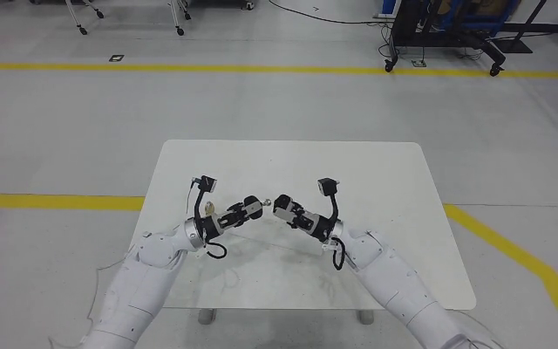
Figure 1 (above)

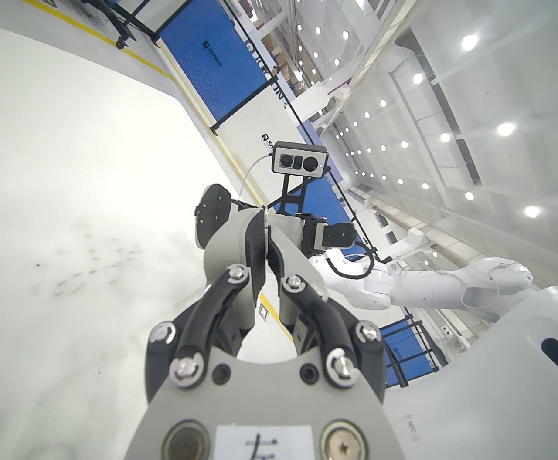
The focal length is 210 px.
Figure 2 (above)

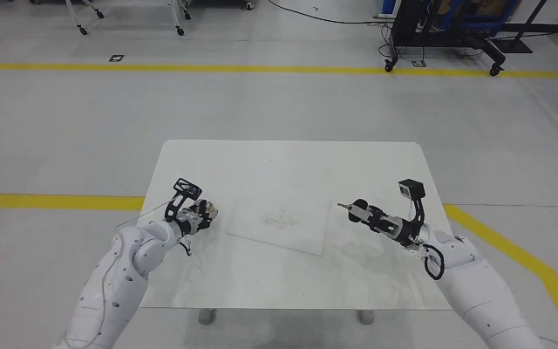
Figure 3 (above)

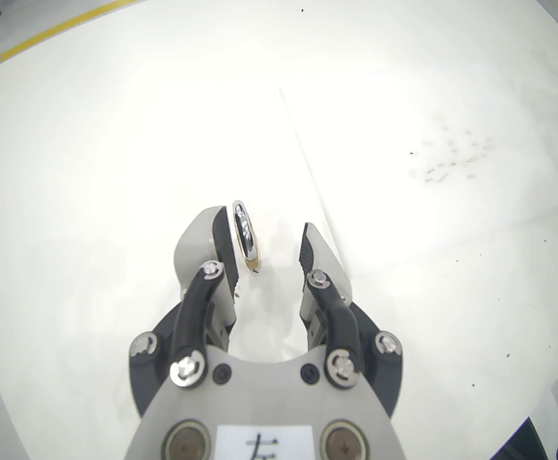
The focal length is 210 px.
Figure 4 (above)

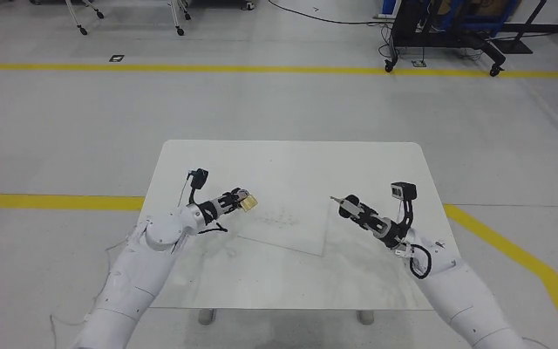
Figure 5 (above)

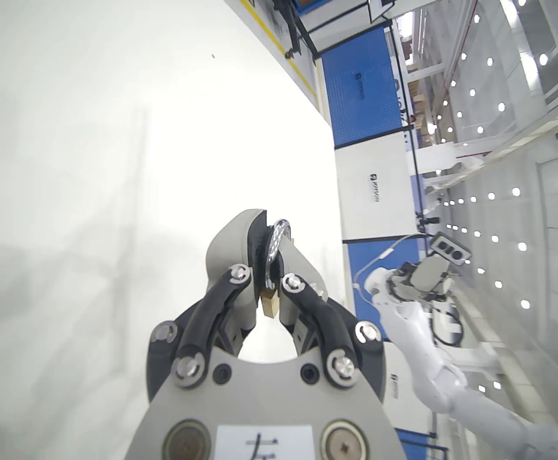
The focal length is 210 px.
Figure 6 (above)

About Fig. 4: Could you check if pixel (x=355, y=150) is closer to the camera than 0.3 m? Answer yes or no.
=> yes
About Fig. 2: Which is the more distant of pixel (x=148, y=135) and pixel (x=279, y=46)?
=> For pixel (x=148, y=135) versus pixel (x=279, y=46), the deeper object is pixel (x=279, y=46).
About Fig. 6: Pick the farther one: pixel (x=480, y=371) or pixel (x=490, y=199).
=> Comparing how far pixel (x=480, y=371) and pixel (x=490, y=199) are from the camera, the farther is pixel (x=490, y=199).
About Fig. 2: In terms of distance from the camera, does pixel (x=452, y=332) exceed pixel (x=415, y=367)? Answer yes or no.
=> yes
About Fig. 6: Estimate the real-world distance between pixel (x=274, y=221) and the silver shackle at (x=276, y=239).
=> The Euclidean distance from pixel (x=274, y=221) to the silver shackle at (x=276, y=239) measures 0.21 m.
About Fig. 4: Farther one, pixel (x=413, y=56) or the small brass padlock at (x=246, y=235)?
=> Seen from the camera, of pixel (x=413, y=56) and the small brass padlock at (x=246, y=235) the further one is pixel (x=413, y=56).
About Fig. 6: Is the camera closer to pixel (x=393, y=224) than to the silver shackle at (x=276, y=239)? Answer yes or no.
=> no
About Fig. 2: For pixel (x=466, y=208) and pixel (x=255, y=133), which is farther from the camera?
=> Of the pair pixel (x=466, y=208) and pixel (x=255, y=133), the one farther out is pixel (x=466, y=208).
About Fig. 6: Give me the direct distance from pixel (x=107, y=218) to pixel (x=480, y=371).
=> The real-world distance between pixel (x=107, y=218) and pixel (x=480, y=371) is approximately 6.26 m.
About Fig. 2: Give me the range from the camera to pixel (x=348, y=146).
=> The distance from the camera to pixel (x=348, y=146) is 6.50 m.
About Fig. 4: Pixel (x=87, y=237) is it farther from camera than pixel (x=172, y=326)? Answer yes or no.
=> yes
